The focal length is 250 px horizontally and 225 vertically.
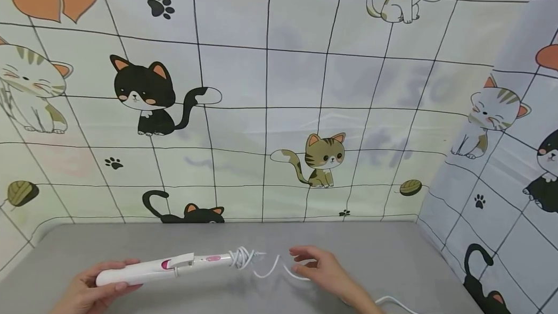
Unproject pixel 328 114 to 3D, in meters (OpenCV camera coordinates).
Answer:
(0.111, -0.106, 0.558)

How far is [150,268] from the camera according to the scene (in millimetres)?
457

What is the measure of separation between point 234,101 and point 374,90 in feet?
0.992

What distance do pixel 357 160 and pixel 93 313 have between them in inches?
24.40

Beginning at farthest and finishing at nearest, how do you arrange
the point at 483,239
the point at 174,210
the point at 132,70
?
the point at 174,210 → the point at 483,239 → the point at 132,70

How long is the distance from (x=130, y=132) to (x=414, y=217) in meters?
0.785

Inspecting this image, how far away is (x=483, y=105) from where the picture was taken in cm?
47.9

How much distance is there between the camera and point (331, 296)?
52.9 centimetres

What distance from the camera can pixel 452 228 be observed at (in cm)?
60.3

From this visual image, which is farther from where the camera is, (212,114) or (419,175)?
(419,175)

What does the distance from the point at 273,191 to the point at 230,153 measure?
16.4cm

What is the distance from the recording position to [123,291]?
17.44 inches

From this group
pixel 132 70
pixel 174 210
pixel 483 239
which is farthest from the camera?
pixel 174 210

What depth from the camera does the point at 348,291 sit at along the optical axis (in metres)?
0.433

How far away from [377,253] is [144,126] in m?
0.647

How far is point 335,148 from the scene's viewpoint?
607 mm

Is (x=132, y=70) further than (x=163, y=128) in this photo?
No

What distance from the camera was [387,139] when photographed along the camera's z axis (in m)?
0.611

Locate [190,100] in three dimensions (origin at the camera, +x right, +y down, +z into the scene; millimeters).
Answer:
(-161, -115, 479)

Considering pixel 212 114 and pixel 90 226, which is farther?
pixel 90 226

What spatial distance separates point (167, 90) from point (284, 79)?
21.7 cm

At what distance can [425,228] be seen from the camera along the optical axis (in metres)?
0.704

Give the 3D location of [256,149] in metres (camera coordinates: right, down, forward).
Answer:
(-0.048, -0.018, 0.556)
